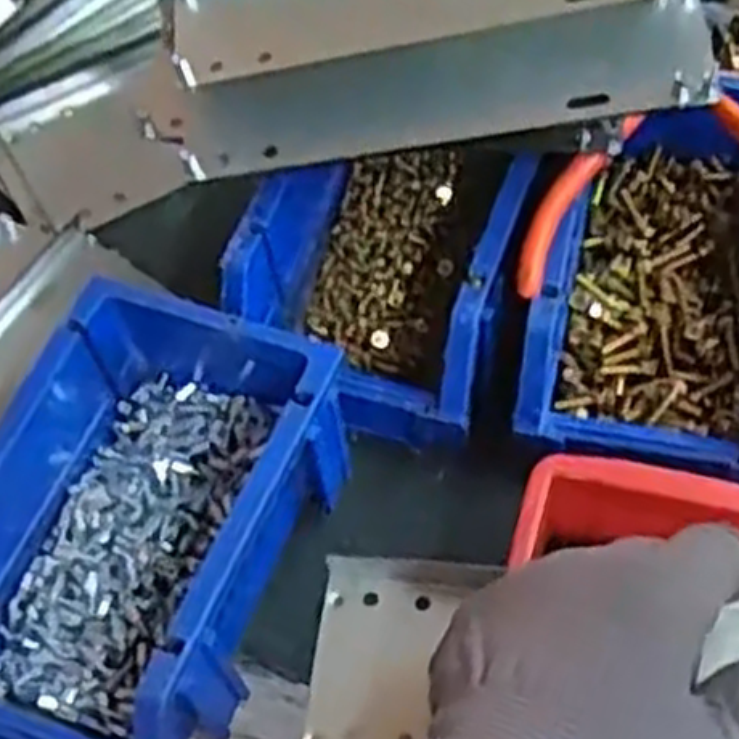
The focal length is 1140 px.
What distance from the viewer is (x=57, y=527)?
0.420 meters

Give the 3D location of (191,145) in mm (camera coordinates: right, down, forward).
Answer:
(-63, -79, 424)

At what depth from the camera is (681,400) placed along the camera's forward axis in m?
0.425

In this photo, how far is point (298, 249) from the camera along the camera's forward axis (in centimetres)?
47.8

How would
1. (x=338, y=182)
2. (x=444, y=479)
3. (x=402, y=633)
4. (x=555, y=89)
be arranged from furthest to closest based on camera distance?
1. (x=338, y=182)
2. (x=444, y=479)
3. (x=555, y=89)
4. (x=402, y=633)

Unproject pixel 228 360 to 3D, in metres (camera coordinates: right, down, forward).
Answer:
(-0.055, -0.003, 0.459)

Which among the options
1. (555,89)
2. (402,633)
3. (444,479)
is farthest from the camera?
(444,479)

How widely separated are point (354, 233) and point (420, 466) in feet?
0.352

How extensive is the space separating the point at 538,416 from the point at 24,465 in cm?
18.7

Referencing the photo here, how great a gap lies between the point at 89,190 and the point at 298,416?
20.8 centimetres

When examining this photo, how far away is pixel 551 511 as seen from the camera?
39.2 cm

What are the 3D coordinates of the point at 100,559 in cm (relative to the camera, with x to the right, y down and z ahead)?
(-9.7, 6.9, 41.8)

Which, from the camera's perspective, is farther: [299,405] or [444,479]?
[444,479]

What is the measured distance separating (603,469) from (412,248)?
14.1 centimetres

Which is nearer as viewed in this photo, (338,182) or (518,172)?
(518,172)

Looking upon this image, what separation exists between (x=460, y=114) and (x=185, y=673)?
0.215 meters

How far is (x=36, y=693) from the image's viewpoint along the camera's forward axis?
0.399 metres

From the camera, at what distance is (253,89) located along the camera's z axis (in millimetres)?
423

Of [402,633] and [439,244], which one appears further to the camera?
[439,244]

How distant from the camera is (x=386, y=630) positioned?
0.362 metres

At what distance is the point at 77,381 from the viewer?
17.21 inches

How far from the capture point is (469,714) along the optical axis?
28.8 centimetres
